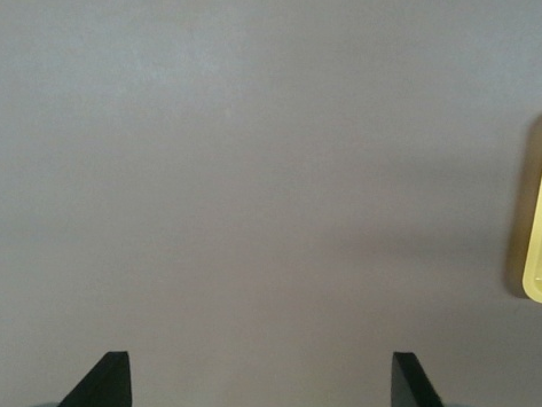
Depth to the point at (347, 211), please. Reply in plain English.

About 60.6 cm from the camera.

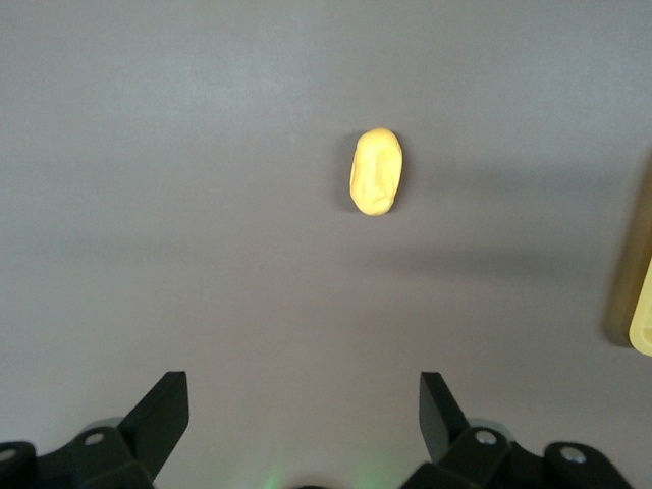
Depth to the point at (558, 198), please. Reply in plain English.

About 44.3 cm from the camera.

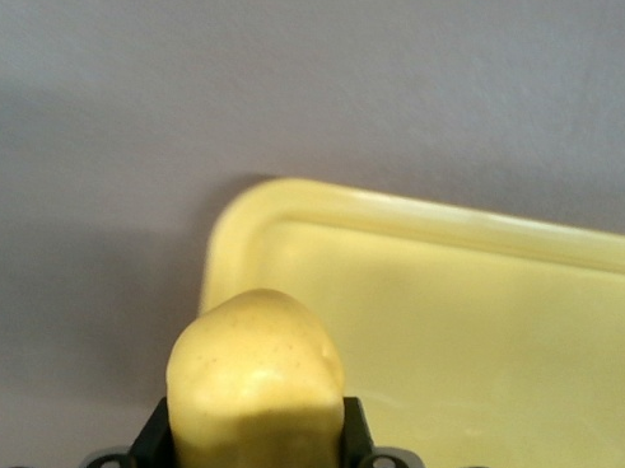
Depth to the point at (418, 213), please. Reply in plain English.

About 22.8 cm from the camera.

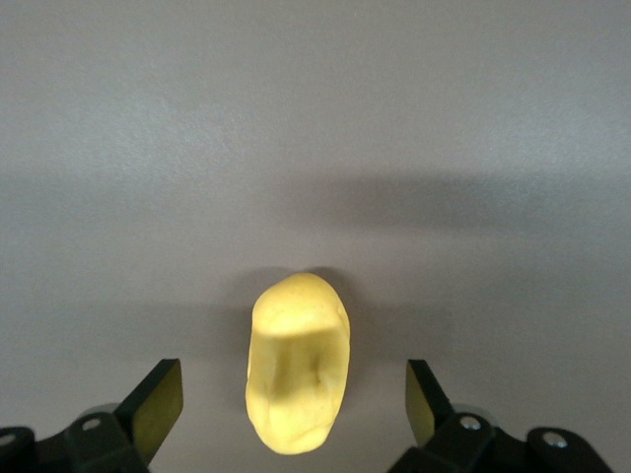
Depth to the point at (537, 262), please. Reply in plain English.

About 21.1 cm from the camera.

